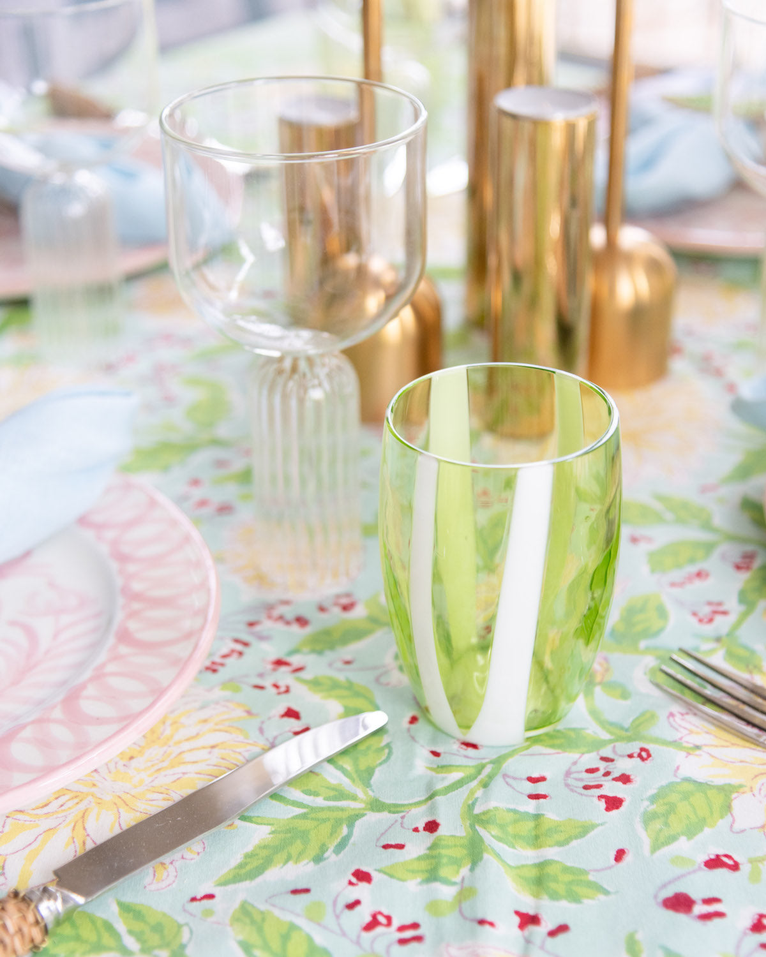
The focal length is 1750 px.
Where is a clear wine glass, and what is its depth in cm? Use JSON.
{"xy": [298, 279], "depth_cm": 60.1}
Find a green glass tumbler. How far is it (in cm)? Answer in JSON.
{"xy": [500, 541], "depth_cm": 49.1}
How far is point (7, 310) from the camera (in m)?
0.82
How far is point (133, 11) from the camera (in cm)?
71.7
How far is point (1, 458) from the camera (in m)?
0.58
